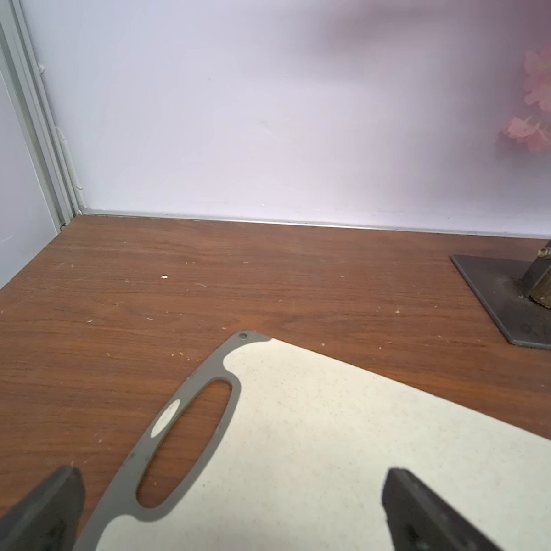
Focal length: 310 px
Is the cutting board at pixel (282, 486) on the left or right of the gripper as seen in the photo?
Pretty sure it's right.
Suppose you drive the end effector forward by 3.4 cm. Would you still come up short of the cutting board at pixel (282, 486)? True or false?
True.
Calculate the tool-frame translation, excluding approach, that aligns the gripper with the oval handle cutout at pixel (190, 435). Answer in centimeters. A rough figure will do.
Move the gripper 3 cm to the left and 8 cm down.
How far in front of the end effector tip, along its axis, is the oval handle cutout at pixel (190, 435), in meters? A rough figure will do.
Estimated 0.08 m.
